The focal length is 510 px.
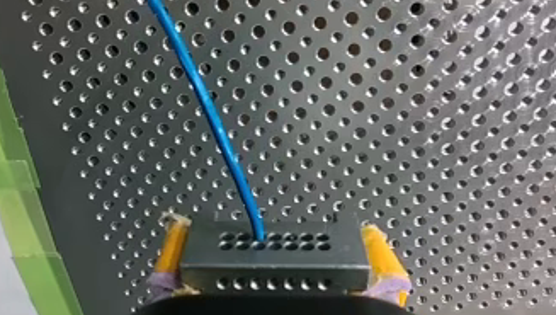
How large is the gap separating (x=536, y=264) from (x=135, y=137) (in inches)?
12.88

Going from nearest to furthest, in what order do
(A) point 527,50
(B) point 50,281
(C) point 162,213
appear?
(A) point 527,50, (C) point 162,213, (B) point 50,281

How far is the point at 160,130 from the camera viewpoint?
1.227 ft

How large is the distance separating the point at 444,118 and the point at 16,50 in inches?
11.69

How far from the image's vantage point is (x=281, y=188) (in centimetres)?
39.3

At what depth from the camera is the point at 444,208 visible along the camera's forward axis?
38.9cm

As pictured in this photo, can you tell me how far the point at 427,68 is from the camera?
0.34 m

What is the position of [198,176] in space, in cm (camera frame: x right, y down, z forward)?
(-6.1, 1.4, 38.9)

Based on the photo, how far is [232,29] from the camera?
13.15 inches

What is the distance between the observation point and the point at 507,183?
0.38 m

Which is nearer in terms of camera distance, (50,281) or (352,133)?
(352,133)

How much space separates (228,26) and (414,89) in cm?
13.0

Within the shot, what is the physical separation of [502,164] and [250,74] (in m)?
0.19

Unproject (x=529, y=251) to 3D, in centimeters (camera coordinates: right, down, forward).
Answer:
(19.8, 7.4, 40.7)

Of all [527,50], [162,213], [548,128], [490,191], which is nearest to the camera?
[527,50]

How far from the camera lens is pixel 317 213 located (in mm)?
398

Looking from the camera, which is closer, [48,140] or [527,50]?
[527,50]

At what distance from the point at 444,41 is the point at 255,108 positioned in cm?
13.2

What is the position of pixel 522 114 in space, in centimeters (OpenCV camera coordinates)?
(16.5, -2.9, 35.1)

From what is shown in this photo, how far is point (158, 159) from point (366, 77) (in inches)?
6.41

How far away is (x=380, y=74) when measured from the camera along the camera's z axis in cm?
34.5

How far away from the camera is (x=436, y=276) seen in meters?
0.42

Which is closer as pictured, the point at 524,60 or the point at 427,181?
the point at 524,60
